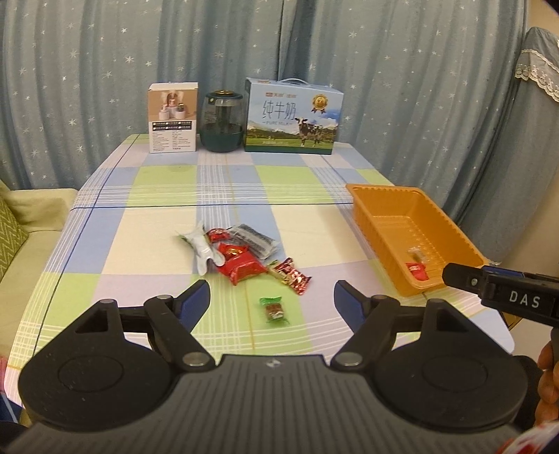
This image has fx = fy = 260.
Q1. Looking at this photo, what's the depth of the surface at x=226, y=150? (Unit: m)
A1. Approximately 0.713 meters.

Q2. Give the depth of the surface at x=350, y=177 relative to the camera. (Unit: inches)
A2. Approximately 27.1 inches.

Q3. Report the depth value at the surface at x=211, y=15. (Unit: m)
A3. Approximately 0.666 meters.

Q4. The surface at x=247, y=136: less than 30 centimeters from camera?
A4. No.

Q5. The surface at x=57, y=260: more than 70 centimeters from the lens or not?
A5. No.

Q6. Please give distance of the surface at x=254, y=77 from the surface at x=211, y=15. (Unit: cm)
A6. Approximately 29.2 centimeters.

